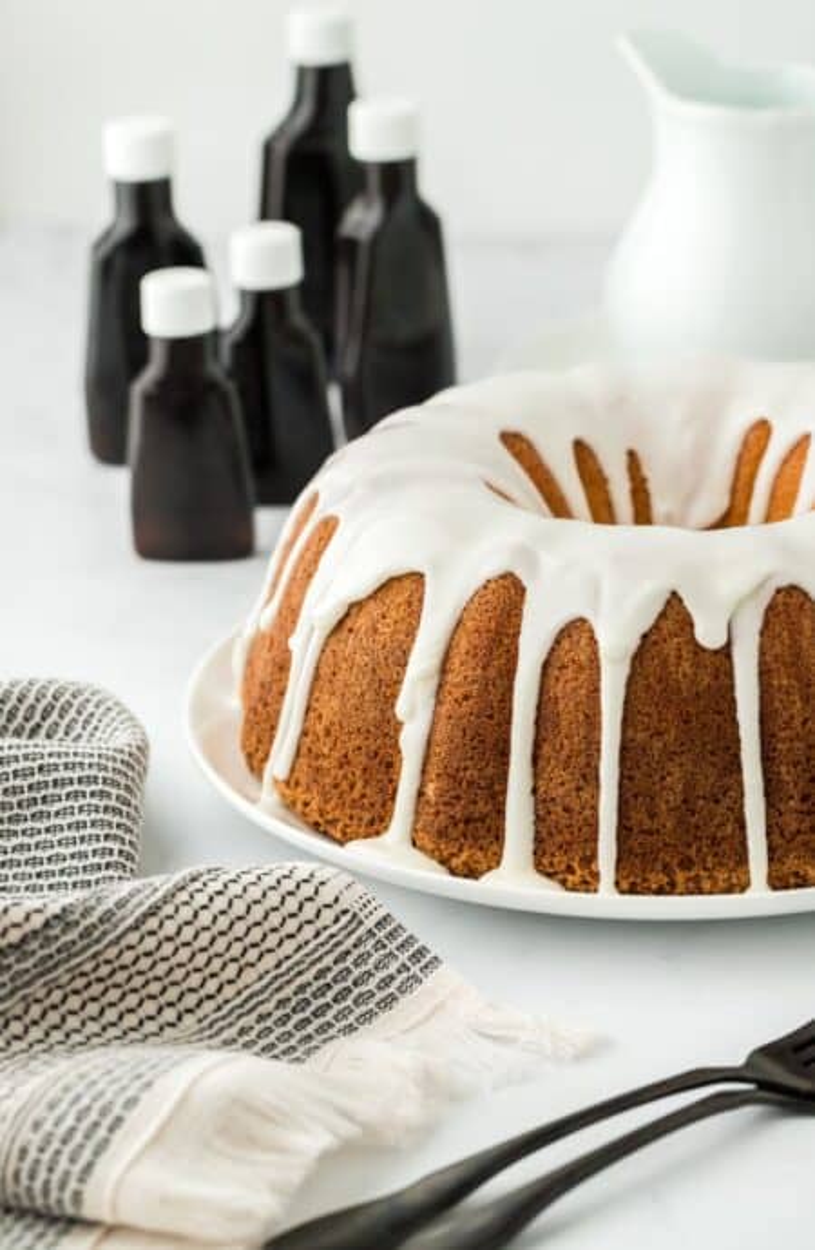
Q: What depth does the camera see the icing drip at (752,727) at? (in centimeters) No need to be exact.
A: 102cm.
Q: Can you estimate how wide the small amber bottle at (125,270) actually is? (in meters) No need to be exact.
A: 0.04m.
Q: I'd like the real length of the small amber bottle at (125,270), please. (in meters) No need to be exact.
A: 0.12m.
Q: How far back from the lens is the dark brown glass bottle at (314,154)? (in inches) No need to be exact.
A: 56in.
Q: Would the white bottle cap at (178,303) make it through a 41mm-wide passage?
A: Yes.
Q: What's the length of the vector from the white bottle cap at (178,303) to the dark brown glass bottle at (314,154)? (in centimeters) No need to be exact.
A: 19cm.
